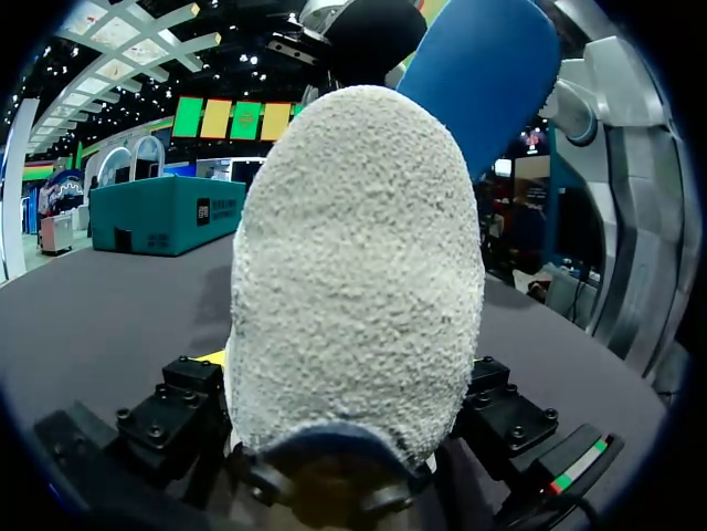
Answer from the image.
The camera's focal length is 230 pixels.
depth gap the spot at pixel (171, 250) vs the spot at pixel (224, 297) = 9.9 centimetres
